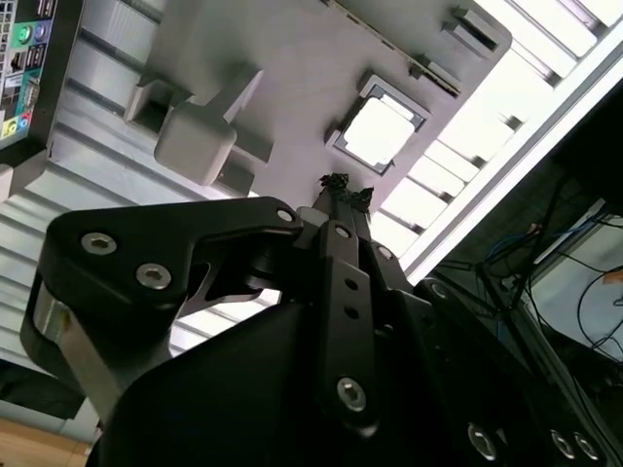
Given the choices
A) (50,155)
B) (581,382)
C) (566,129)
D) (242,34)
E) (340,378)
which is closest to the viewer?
(340,378)

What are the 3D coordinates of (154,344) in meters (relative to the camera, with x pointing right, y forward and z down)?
(-0.030, 0.073, 0.022)

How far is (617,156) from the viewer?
103.8 cm

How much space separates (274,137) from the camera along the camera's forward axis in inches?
12.27

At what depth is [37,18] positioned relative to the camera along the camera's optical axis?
244mm

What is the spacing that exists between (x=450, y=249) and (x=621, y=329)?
1462 millimetres

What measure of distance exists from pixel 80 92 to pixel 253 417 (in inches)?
12.89

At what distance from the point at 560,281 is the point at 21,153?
145.9 cm

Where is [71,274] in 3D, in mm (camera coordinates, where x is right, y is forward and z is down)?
(-43, 69, 8)

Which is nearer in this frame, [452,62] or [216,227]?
[216,227]

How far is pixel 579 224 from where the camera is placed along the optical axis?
102.1 centimetres

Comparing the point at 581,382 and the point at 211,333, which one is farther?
the point at 581,382

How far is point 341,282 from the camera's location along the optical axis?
0.092 m

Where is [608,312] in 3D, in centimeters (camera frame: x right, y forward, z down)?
(105.6, 134.8, 28.7)

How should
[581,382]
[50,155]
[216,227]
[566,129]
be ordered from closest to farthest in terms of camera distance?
1. [216,227]
2. [566,129]
3. [50,155]
4. [581,382]

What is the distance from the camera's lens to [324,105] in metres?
0.298

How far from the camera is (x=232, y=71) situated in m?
0.285

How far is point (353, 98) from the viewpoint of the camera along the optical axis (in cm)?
29.4

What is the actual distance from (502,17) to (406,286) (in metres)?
0.248

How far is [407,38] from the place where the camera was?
0.889ft

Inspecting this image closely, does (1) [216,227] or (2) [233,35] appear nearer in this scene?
(1) [216,227]

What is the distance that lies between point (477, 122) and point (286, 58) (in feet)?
0.520

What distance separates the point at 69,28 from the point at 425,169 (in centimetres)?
28.7
